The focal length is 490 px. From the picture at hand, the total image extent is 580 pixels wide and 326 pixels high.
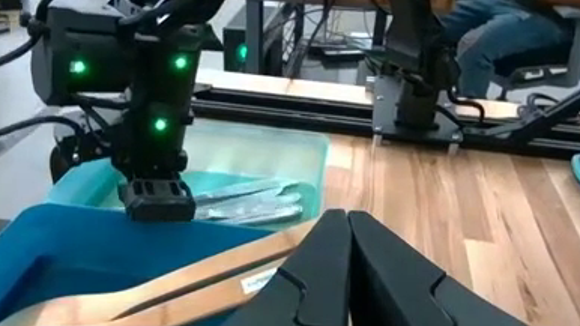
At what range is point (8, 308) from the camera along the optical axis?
1.389ft

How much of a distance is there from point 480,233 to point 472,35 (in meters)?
1.694

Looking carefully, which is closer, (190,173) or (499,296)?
(499,296)

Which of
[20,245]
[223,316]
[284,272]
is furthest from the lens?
[20,245]

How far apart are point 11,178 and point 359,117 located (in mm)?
1948

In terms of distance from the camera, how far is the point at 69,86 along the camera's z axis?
377 millimetres

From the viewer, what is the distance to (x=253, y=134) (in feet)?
2.159

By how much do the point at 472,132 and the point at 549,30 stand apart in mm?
1546

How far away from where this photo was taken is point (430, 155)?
68.5cm

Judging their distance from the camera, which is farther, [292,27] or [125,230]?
[292,27]

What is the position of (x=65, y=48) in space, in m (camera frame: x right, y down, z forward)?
(-0.169, -0.086, 0.368)

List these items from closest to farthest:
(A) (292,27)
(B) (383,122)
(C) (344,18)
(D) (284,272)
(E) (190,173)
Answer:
(D) (284,272), (E) (190,173), (B) (383,122), (A) (292,27), (C) (344,18)

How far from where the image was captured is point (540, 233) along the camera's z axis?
21.52 inches

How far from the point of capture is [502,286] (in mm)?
478

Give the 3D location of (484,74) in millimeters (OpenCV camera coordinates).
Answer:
(802, -366, 1975)

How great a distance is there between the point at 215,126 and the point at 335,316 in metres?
0.615

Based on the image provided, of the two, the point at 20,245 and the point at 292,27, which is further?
the point at 292,27

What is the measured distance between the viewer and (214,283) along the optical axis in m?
0.396

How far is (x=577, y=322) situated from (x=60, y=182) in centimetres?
51.7

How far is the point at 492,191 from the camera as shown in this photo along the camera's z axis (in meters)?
0.614

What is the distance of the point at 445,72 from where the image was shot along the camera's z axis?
0.657 m

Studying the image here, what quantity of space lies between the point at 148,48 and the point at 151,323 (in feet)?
0.710

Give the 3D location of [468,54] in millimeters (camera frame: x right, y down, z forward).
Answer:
(739, -450, 1991)
